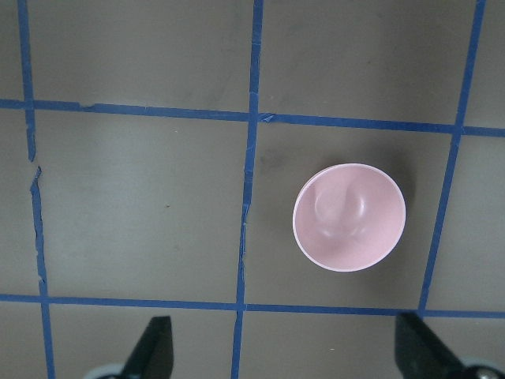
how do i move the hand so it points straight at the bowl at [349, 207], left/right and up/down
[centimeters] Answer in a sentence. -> The sideways and vertical offset from the gripper's axis to the bowl at [349, 207] is 9.9 cm right and 1.0 cm up.
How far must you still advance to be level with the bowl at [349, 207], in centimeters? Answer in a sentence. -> The forward distance from the fingertips along the gripper's pointing direction to the bowl at [349, 207] is 27.7 cm.
